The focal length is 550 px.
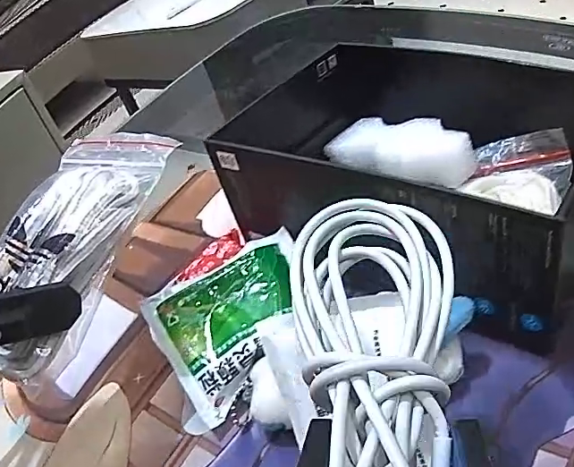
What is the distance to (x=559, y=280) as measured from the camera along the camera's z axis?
0.606 feet

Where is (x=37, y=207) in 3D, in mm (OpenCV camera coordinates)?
(-111, -14, 225)

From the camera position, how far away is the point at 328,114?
1.076ft

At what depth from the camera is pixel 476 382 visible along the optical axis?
20.9 centimetres

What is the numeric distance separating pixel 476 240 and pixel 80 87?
76.58 inches

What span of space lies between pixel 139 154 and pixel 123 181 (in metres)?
0.014

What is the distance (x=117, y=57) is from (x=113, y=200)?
117.4 cm

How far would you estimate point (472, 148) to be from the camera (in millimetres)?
275

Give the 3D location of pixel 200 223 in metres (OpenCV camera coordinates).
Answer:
(-0.055, -0.007, 0.349)

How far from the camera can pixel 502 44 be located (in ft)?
1.510

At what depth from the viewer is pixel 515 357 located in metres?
0.211

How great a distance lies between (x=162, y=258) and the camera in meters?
0.336

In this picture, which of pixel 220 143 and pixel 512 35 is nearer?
pixel 220 143

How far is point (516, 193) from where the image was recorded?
0.257 m

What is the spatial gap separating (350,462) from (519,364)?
0.134 m

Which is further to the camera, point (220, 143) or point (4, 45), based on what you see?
point (4, 45)

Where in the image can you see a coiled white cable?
[385, 309]
